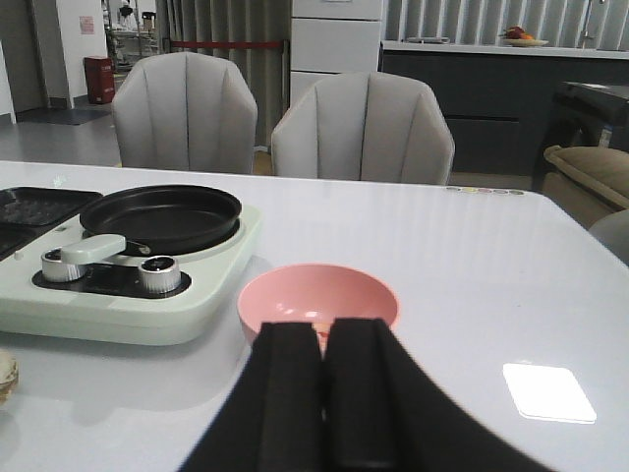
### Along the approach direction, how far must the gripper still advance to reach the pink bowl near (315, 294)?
Approximately 292 mm.

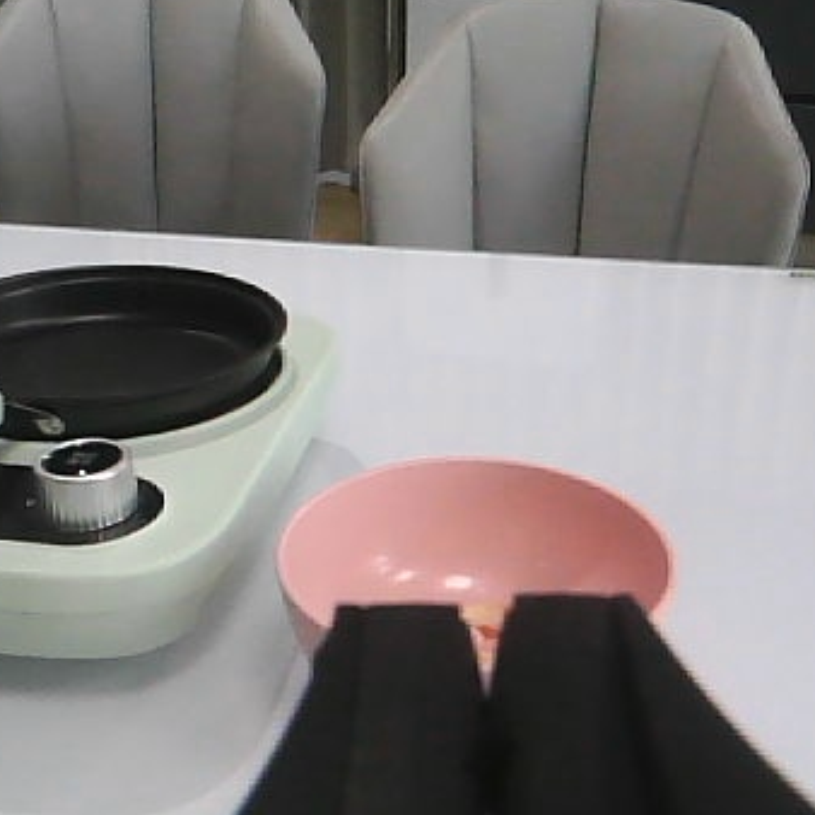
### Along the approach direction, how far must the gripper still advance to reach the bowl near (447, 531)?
Approximately 292 mm.

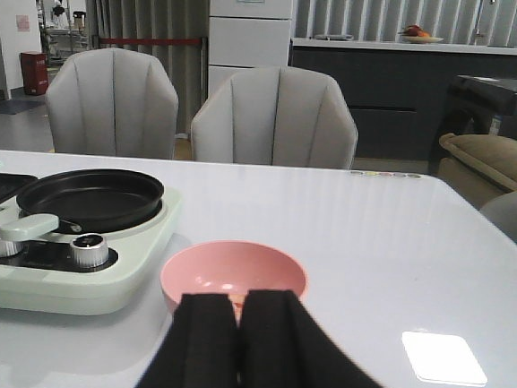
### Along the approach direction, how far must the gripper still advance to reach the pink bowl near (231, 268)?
Approximately 293 mm.

